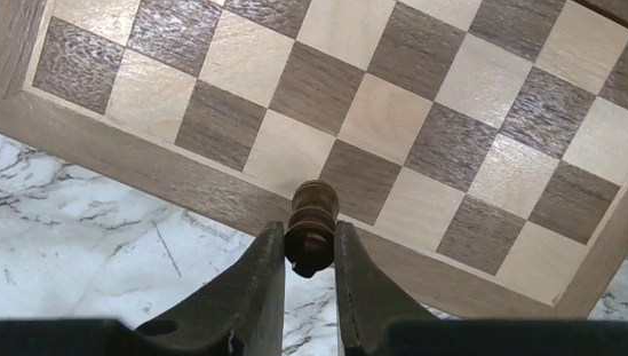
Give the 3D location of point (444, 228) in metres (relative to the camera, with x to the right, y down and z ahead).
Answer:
(0.058, 0.022, 0.217)

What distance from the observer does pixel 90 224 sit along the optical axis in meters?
0.25

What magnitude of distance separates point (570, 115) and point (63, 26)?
8.21 inches

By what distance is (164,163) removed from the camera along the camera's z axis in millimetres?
213

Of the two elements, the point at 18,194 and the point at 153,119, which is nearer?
the point at 153,119

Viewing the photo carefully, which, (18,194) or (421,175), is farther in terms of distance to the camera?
(18,194)

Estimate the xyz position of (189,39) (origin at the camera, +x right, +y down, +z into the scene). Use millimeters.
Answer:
(-49, -55, 198)

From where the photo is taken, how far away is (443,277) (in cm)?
22.4

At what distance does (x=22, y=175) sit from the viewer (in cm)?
24.2

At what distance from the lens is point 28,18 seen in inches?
7.78

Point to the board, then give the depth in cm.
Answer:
(363, 37), 19.5 cm

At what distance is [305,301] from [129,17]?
0.511 ft

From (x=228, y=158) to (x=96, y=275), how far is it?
4.08 inches

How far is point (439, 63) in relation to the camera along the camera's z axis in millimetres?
197

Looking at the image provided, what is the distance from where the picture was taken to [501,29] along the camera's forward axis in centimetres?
19.2

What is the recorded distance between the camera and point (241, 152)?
21.0cm

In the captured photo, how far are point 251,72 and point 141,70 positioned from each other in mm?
44

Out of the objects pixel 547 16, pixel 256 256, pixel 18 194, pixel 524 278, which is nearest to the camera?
pixel 256 256
